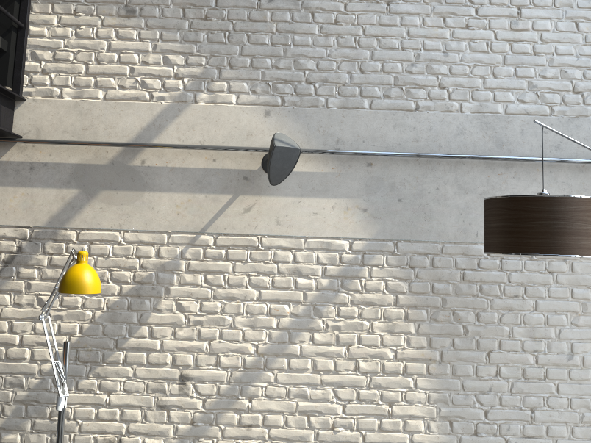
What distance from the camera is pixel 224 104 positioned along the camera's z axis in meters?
3.92

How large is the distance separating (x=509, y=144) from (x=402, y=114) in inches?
26.4

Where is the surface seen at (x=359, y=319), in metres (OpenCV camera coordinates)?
(0.37, 0.57, 3.88)

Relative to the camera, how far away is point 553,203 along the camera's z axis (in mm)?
2912

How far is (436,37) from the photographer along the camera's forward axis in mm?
3943

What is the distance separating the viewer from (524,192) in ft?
12.8

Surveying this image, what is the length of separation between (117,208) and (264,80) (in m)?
1.18

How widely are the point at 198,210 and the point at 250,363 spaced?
938mm

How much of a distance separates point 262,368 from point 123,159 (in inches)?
58.6

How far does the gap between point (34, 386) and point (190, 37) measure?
7.38 feet

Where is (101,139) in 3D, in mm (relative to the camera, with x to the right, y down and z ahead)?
(-1177, -493, 3902)

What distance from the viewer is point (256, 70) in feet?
12.9

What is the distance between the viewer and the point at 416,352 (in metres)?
3.87

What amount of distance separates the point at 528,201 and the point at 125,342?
2369mm

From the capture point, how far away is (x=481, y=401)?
12.6 ft

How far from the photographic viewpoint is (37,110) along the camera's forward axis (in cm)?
391

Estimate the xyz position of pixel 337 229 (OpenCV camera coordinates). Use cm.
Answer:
(25, 5, 389)

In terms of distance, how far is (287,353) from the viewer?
12.7 ft
